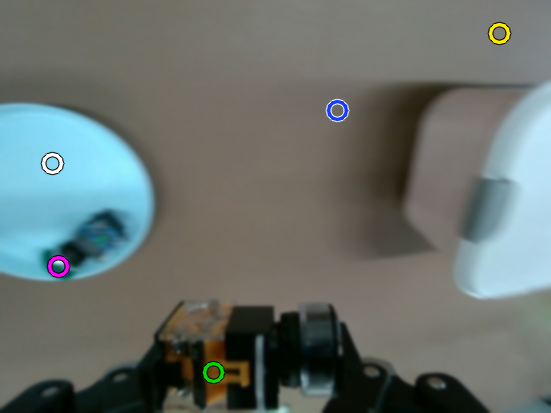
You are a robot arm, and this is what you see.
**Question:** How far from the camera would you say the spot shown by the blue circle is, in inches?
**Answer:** 15.3 inches

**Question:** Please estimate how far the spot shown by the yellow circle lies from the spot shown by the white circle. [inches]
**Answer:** 20.8 inches

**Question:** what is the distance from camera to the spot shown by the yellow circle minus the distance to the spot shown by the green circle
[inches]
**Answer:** 11.4 inches

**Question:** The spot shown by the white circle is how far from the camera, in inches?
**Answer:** 12.8 inches

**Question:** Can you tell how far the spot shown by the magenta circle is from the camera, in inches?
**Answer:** 13.5 inches

